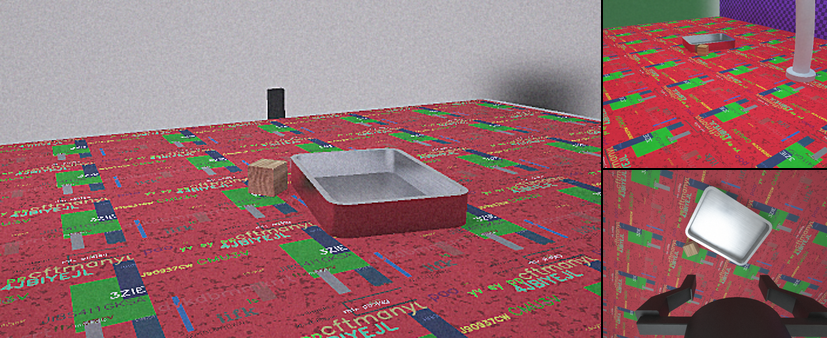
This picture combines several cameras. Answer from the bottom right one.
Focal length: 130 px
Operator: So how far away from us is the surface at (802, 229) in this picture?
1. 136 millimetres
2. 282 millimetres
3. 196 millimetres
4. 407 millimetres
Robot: 4
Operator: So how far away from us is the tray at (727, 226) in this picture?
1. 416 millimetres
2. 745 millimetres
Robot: 1
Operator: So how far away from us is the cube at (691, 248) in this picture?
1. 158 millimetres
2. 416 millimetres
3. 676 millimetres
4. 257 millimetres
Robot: 2
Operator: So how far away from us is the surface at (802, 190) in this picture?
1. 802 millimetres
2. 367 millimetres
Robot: 2
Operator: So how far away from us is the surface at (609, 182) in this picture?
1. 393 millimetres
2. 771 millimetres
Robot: 1
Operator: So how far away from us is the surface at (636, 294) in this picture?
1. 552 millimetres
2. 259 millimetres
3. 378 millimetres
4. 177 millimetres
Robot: 1
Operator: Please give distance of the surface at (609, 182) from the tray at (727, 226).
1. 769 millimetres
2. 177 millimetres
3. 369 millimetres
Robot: 3
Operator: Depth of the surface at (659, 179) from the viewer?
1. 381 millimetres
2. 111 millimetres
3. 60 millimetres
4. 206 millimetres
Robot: 1
